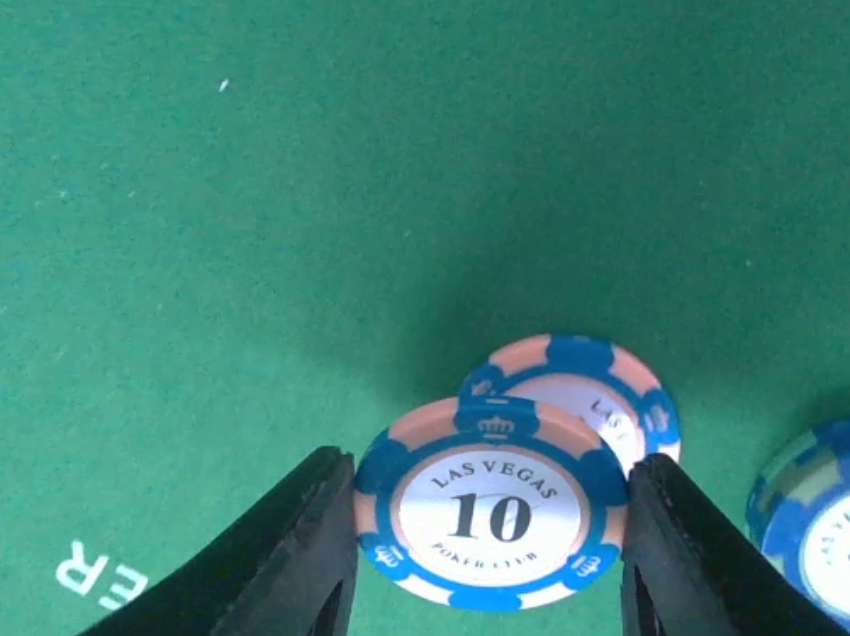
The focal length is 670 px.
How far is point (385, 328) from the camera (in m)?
0.110
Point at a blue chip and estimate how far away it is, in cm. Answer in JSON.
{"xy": [492, 499], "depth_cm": 8.7}
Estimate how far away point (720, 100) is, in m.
0.098
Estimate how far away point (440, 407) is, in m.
0.085
